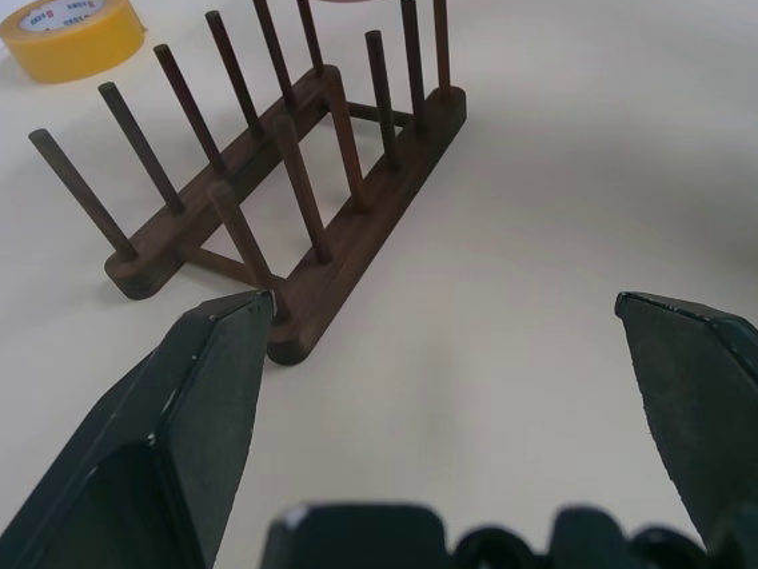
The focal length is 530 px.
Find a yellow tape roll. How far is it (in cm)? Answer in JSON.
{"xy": [80, 32], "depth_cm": 41.5}
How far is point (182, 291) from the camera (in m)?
0.264
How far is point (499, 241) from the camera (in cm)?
26.2
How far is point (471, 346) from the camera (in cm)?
22.4
